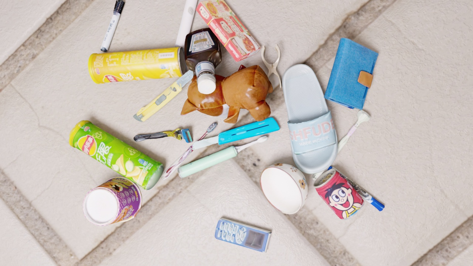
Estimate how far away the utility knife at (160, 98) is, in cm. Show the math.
Edge pixels: (136, 119), (193, 74)
Physical size parallel to the image plane ≈ 16.8 cm
Size in pixels = sqrt((193 - 136)^2 + (119 - 74)^2) = 73 px
Focal length ≈ 340 px
Depth = focal length * physical size / size in pixels = 340 * 16.8 / 73 = 78.2 cm
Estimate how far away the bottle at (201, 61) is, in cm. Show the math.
Edge pixels: (198, 29), (209, 94)
Physical size parallel to the image plane ≈ 13.9 cm
Size in pixels = sqrt((209 - 198)^2 + (94 - 29)^2) = 66 px
Depth = focal length * physical size / size in pixels = 340 * 13.9 / 66 = 71.6 cm
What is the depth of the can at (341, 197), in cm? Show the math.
Edge pixels: (321, 174), (355, 213)
Physical size parallel to the image plane ≈ 11.2 cm
Size in pixels = sqrt((355 - 321)^2 + (213 - 174)^2) = 52 px
Depth = focal length * physical size / size in pixels = 340 * 11.2 / 52 = 73.2 cm
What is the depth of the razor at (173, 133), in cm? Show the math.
Edge pixels: (134, 136), (192, 137)
Physical size parallel to the image plane ≈ 13.8 cm
Size in pixels = sqrt((192 - 134)^2 + (137 - 136)^2) = 58 px
Depth = focal length * physical size / size in pixels = 340 * 13.8 / 58 = 80.9 cm
